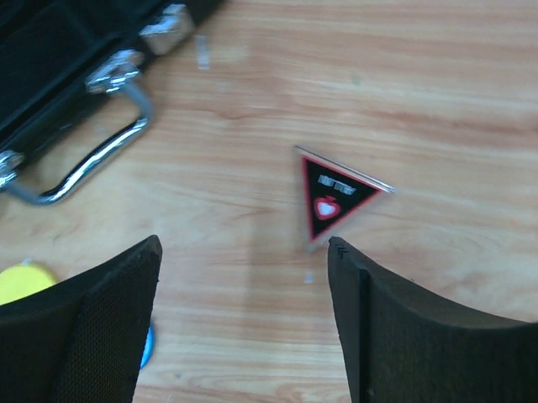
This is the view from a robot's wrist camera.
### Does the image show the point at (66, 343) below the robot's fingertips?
Yes.

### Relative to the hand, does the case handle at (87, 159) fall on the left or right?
It's left for the case handle at (87, 159).

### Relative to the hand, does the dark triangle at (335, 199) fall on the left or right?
Right!

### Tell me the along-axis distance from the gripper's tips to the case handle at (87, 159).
9.1cm along the approach axis.

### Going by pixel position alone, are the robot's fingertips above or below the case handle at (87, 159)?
In the photo, the robot's fingertips are below the case handle at (87, 159).

